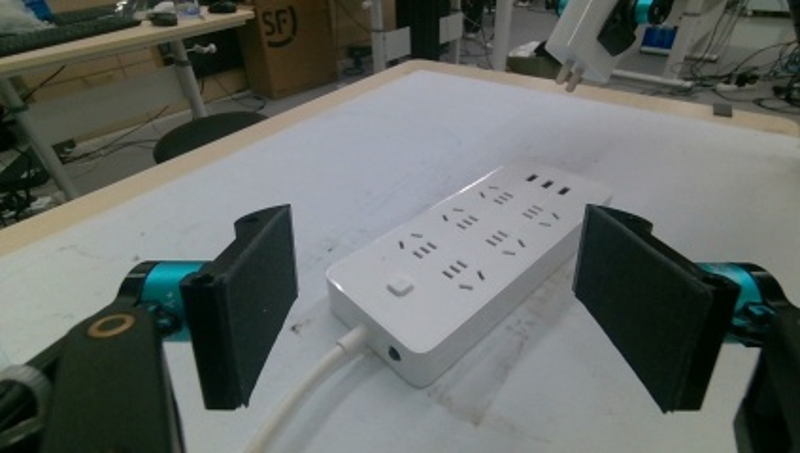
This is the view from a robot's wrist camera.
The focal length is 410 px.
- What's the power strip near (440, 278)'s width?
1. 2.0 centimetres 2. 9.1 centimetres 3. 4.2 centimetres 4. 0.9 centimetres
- 2
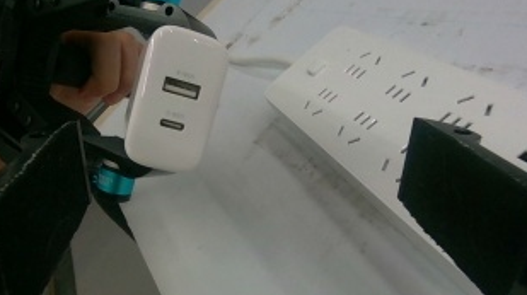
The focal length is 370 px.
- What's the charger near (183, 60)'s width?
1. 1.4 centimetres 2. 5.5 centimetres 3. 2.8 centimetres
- 3
